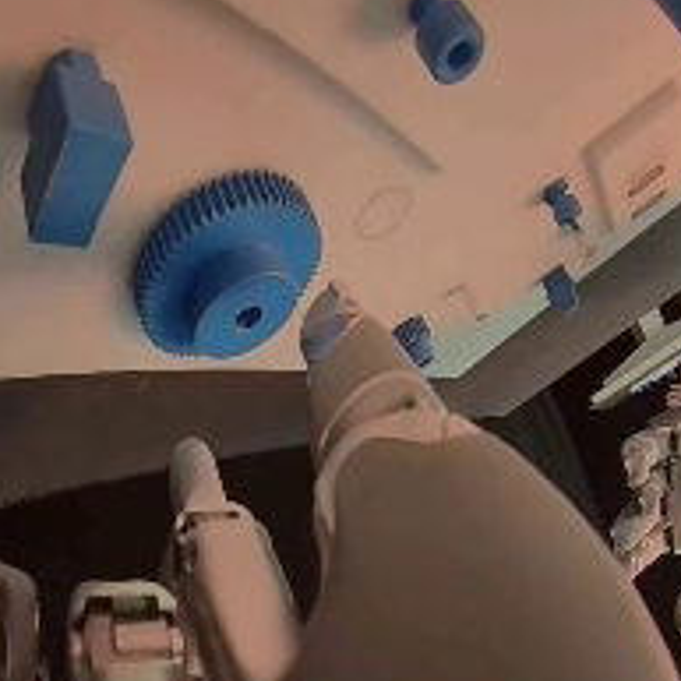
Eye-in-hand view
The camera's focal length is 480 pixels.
Depth-wise, which is further back, the gear seen at 224,266 or the blue block seen at 72,146? Tell me briefly.
The gear.

In the actual world, the spot at pixel 298,44 is how far from the gear seen at 224,266? Tell me briefly.
Close to 5.6 centimetres.

Quick one: depth of the spot at pixel 298,44? Tell me briefly.
Estimated at 9.9 centimetres.

Please tell me the depth of the spot at pixel 132,171 as seen from the camera. Tell me briefly.
Roughly 11.7 centimetres from the viewpoint.

Please tell me whether the spot at pixel 118,100 or the spot at pixel 527,185 is farther from the camera. Tell me briefly.
Looks like the spot at pixel 527,185.

What's the camera depth reading for the spot at pixel 111,252? Answer in a sentence.
It's about 13.4 centimetres away.

